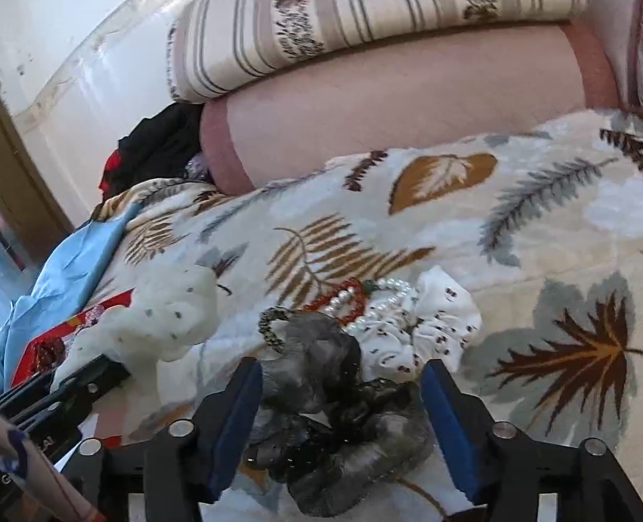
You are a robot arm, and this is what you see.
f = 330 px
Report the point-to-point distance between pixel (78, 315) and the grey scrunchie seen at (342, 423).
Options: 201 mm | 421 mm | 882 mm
421 mm

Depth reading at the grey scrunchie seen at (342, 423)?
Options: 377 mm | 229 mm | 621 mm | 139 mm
139 mm

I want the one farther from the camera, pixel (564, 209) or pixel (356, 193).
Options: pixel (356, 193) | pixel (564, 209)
pixel (356, 193)

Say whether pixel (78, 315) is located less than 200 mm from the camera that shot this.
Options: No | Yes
No

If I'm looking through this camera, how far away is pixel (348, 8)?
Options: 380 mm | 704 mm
380 mm

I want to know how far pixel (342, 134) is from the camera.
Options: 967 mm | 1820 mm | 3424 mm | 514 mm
514 mm

